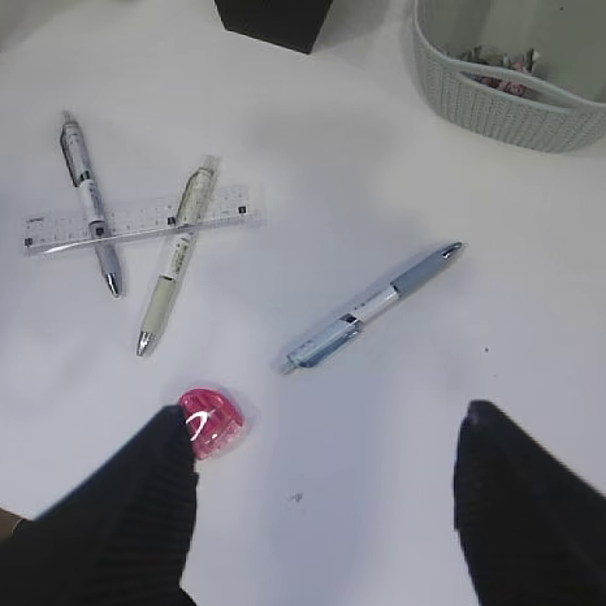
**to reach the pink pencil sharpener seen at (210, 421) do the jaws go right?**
no

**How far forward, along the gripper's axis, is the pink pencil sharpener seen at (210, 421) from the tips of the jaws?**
Estimated 23.0 centimeters.

